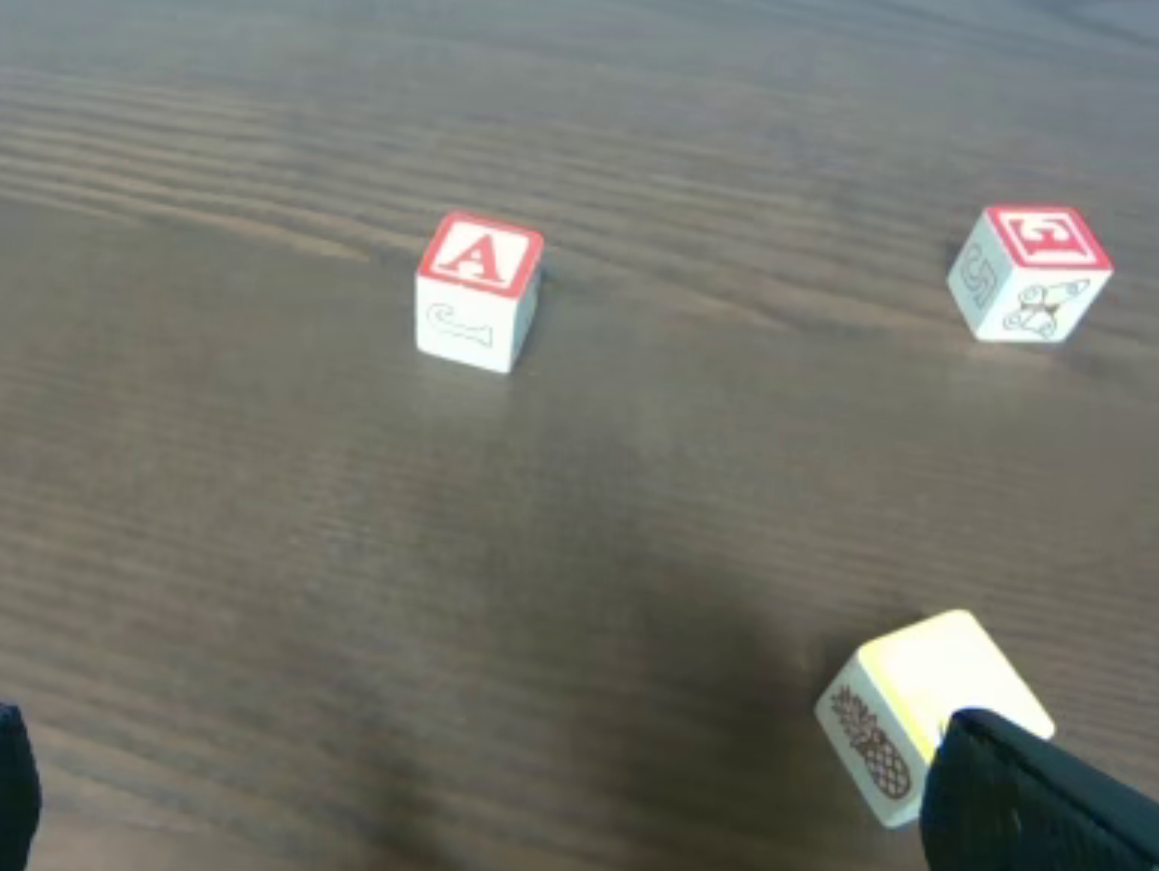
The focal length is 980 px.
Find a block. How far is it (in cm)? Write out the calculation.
Position in the image: (929, 671)
Edges: (841, 760), (1006, 661)
Span in the image = √((1006 − 841)² + (760 − 661)²) = 192 px
True span ≈ 4.1 cm
Depth = focal length × true span / span in the image = 980 × 4.1 / 192 = 20.9 cm
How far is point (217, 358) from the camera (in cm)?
28.8
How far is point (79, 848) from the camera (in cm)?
20.0
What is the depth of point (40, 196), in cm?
33.3
